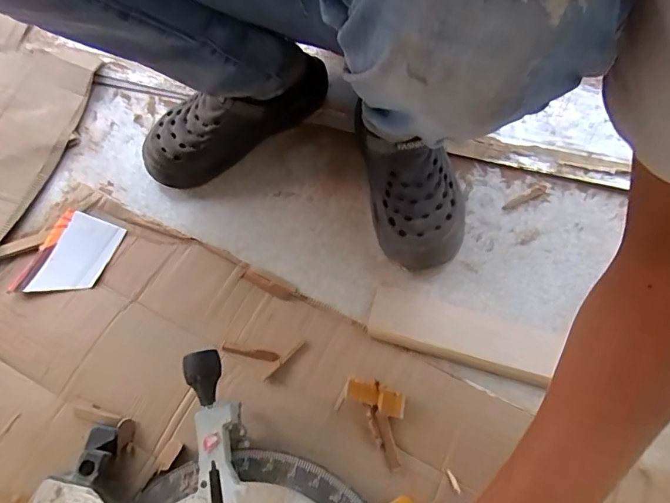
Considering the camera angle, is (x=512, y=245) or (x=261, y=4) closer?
(x=261, y=4)

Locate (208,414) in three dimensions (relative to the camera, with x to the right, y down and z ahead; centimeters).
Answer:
(-13.1, 17.0, 47.0)

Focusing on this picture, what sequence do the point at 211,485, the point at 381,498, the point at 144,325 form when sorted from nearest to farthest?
the point at 211,485
the point at 381,498
the point at 144,325

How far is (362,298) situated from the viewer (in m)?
0.598

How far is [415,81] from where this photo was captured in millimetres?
242

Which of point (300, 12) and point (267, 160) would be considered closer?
point (300, 12)

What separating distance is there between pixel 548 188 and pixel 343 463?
47.5 cm

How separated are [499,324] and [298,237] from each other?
29.5 cm

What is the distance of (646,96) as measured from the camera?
25.2 centimetres

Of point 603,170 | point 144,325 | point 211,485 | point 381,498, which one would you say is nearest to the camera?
point 211,485

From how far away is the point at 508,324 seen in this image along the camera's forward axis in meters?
0.591

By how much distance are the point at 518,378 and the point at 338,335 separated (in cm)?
22.9

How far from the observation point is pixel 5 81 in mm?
706

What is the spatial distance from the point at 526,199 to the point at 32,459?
71.5cm

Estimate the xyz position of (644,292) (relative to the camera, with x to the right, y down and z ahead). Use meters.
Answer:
(0.209, 0.028, 0.305)

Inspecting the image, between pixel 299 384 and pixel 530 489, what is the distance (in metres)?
0.298

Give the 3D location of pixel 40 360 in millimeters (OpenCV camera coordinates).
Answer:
(-368, 136, 565)

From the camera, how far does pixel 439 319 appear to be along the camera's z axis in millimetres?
594

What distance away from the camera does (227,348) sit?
1.886ft

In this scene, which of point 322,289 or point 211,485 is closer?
point 211,485

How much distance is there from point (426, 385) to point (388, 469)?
107mm

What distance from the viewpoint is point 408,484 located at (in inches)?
19.69

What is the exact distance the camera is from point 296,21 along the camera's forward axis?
0.501 metres
